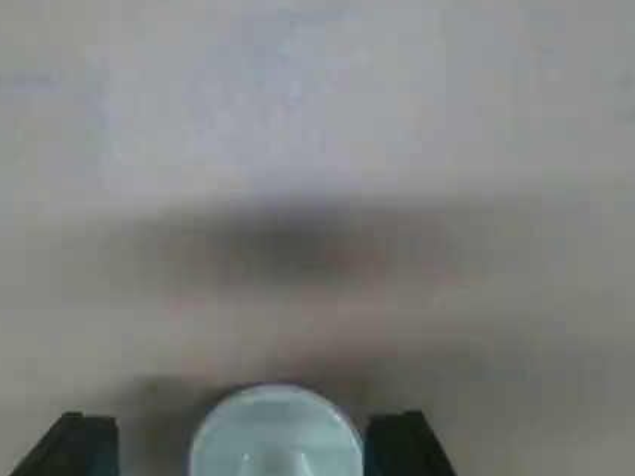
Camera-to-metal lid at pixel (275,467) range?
8.0 inches.
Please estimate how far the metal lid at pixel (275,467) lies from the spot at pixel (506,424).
3.2 inches.
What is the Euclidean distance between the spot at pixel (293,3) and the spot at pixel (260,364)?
4.7 inches.
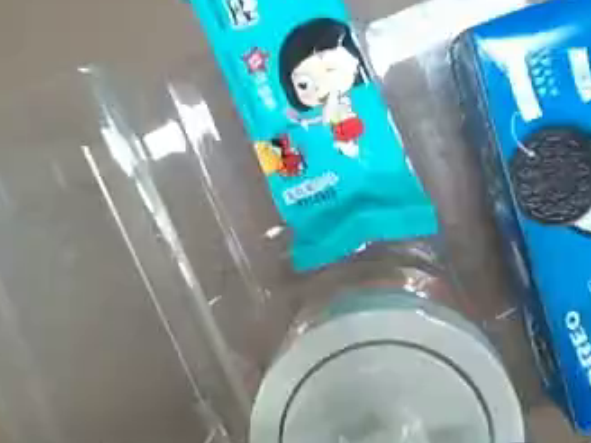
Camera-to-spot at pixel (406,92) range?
13.9 inches.
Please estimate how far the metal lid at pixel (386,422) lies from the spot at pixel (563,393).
5.0 inches.
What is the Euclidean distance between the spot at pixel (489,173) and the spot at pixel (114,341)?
8.4 inches.
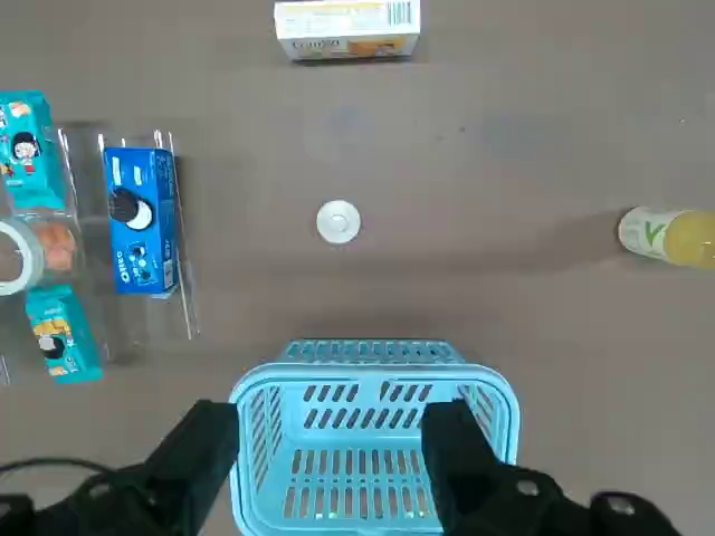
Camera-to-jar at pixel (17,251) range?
16.9 inches.
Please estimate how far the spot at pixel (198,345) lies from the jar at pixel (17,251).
10.4 inches.
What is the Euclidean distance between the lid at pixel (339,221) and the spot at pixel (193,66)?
10.8 inches.
